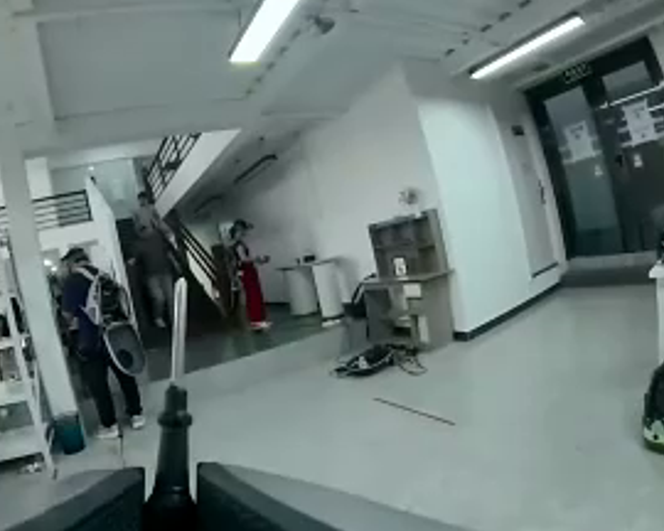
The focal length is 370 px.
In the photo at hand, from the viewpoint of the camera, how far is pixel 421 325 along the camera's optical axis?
3862mm

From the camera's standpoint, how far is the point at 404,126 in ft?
13.096

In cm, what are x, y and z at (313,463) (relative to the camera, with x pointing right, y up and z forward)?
(-4.9, -117.3, 212.9)

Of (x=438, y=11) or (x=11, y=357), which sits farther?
(x=438, y=11)

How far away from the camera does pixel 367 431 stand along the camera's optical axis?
7.991 feet

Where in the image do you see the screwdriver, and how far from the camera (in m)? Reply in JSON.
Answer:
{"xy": [166, 492], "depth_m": 0.088}

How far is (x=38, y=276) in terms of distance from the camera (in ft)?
8.697

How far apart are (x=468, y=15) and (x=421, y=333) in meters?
3.052

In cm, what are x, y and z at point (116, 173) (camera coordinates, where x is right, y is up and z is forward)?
(-269.2, 127.5, 425.2)

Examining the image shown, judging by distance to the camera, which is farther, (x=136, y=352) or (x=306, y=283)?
(x=306, y=283)

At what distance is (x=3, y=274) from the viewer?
85.82 inches

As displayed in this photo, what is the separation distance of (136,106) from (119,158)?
1.380m

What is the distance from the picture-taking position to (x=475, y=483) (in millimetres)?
1761

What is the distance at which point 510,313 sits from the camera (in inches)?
165.59

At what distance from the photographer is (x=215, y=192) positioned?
500.3cm

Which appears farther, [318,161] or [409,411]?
[318,161]

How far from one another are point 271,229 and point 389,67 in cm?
261.4

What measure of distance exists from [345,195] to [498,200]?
1.705 metres
